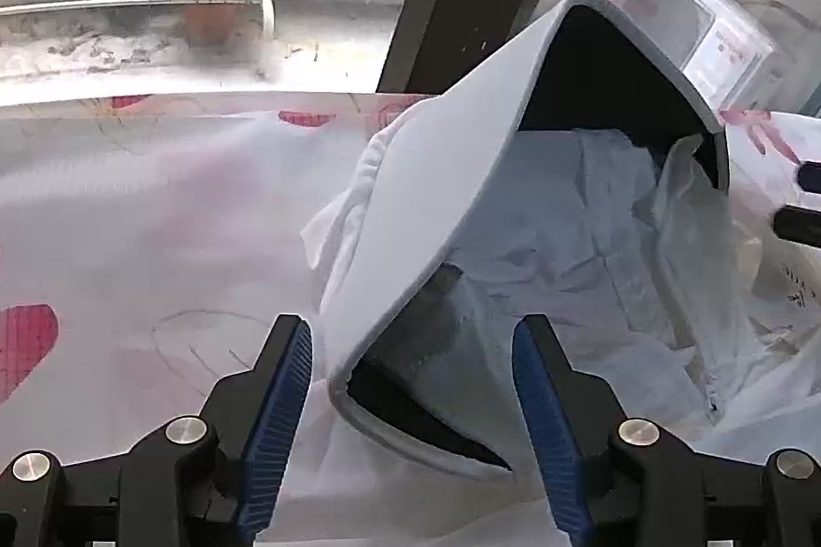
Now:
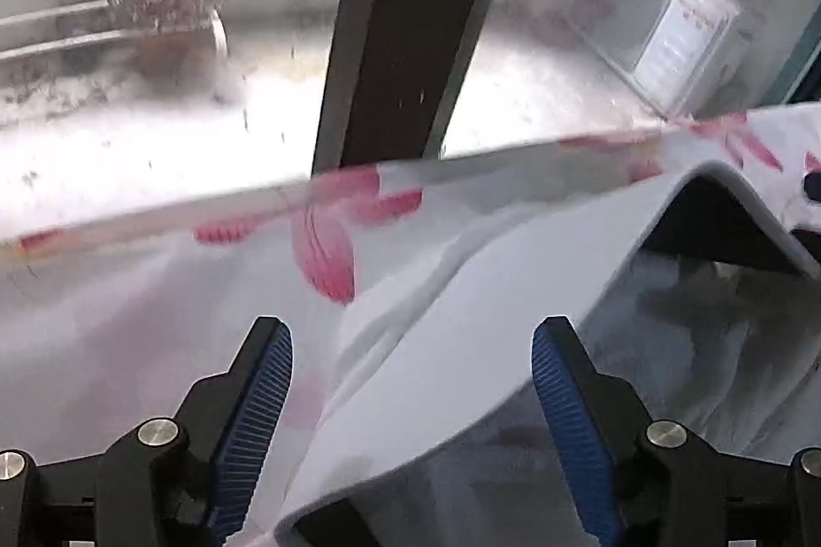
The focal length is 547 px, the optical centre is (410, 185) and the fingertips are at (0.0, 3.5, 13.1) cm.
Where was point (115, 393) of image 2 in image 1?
[192, 229]
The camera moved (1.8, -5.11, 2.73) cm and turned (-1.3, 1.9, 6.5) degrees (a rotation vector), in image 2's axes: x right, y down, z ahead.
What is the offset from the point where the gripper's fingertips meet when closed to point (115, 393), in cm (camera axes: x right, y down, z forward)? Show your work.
In image 1: (192, 229)
Lens distortion: too large to triangulate
Estimated depth ≈ 16.0 cm
Right of the camera ≈ -10.2 cm
Down from the camera ≈ 7.2 cm
Offset = (right, down, depth) − fingertips = (-10.2, 7.2, 16.0) − (0.0, 3.5, 13.1) = (-10.2, 3.7, 2.9) cm
Would the fingertips close on that exact spot? no
